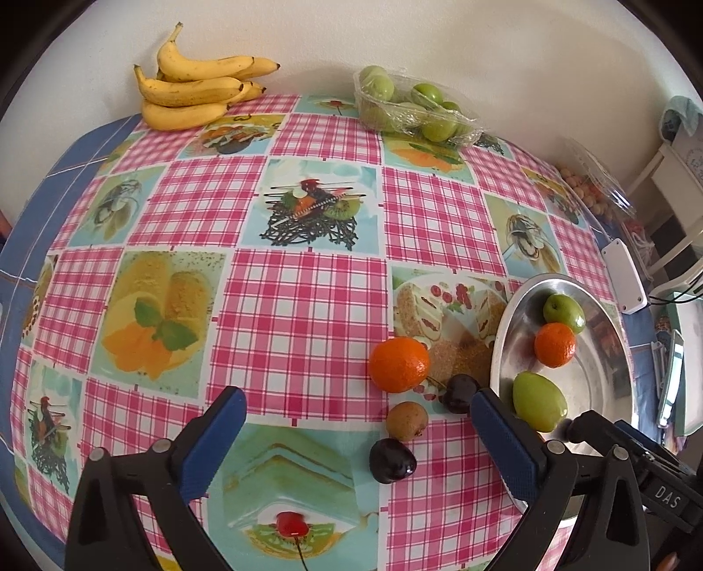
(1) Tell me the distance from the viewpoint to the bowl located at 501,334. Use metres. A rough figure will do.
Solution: 0.17 m
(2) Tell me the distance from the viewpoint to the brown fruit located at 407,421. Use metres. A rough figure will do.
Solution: 0.15 m
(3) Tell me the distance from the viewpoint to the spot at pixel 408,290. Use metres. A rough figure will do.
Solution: 0.21 m
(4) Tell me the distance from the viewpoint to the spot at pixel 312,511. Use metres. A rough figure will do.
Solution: 0.14 m
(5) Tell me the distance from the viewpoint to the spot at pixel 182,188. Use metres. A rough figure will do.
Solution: 0.22 m
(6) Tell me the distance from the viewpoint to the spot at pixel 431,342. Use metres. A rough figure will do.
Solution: 0.20 m
